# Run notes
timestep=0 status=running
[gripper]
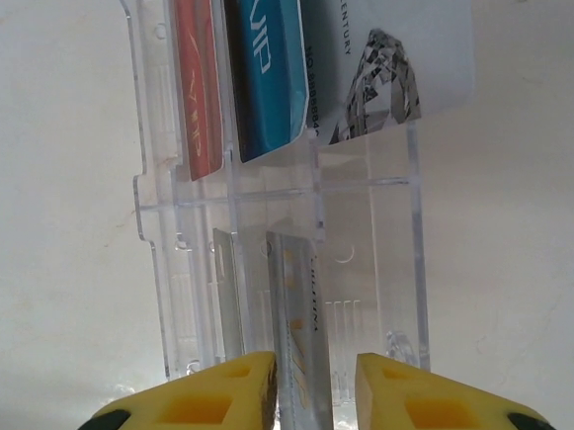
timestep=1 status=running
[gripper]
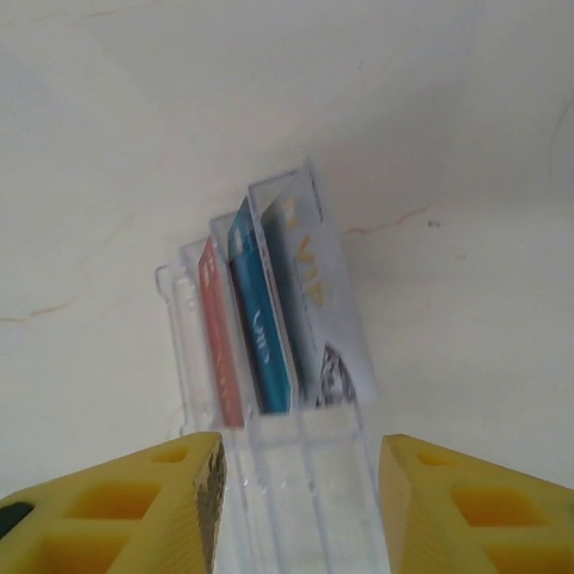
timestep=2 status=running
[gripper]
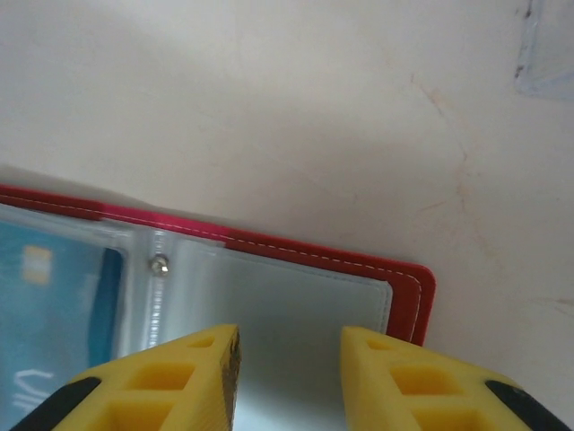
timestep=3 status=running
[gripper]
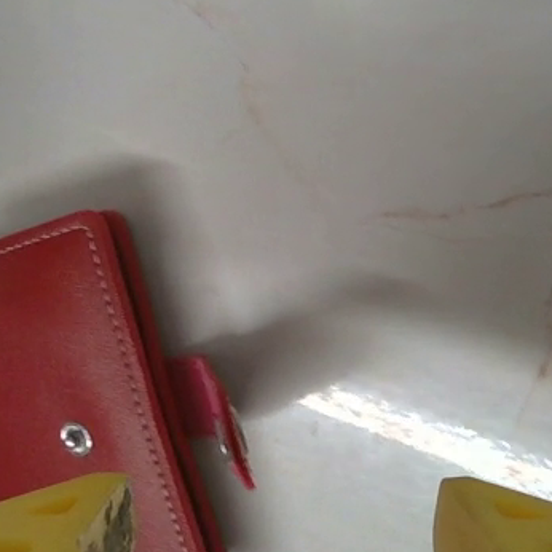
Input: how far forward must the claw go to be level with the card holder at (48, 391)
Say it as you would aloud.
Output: six centimetres
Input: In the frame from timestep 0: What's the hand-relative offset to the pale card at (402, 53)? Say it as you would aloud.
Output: right two centimetres / up seven centimetres / forward two centimetres
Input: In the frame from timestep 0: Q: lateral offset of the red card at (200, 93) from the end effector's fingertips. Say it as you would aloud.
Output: left four centimetres
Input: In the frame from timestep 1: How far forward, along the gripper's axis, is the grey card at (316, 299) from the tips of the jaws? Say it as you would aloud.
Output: eight centimetres
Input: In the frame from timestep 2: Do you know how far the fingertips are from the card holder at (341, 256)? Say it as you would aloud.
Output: three centimetres
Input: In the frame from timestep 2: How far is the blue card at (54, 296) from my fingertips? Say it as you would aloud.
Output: seven centimetres
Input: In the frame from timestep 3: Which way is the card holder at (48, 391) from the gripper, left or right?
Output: left
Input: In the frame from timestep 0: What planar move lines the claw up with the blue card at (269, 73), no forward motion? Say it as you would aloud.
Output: left one centimetre / up six centimetres
